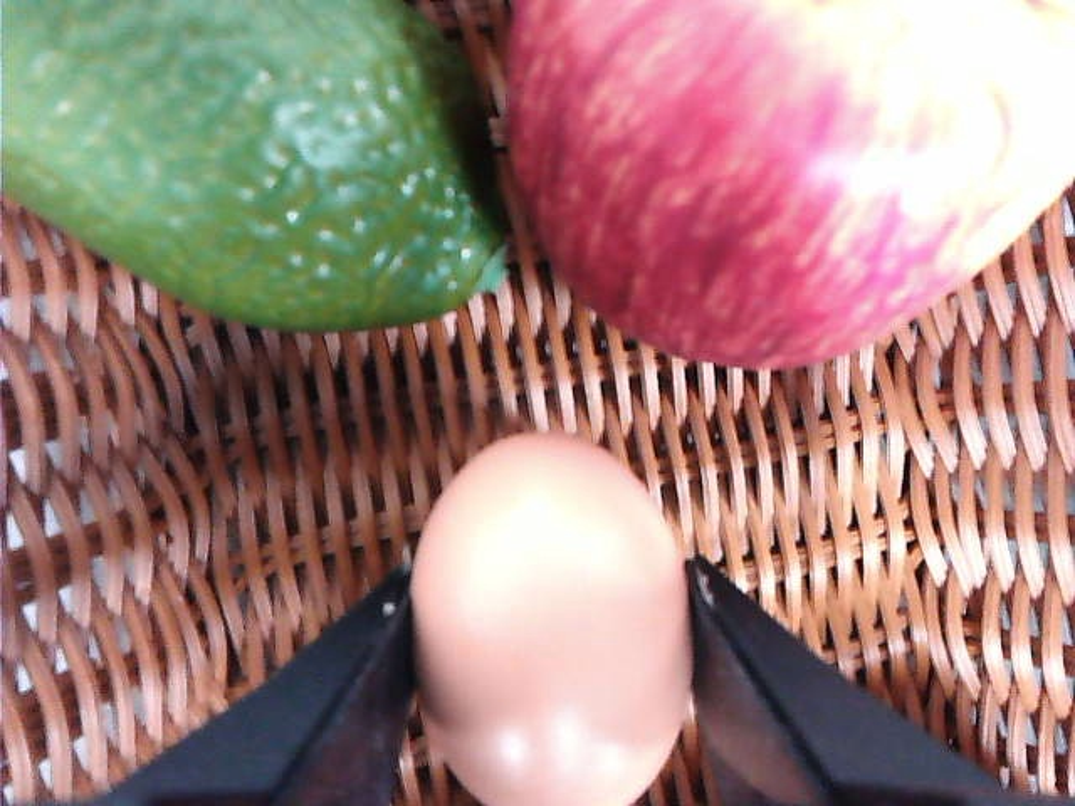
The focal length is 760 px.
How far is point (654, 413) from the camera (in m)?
0.142
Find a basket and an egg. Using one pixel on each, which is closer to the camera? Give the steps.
Basket: at (214, 479), depth ≈ 13.7 cm
Egg: at (550, 580), depth ≈ 9.9 cm
Comparison: 9.9 < 13.7
Closer: egg
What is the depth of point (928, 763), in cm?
7.2
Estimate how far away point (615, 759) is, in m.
0.099
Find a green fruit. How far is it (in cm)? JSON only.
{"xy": [277, 158], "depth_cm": 8.9}
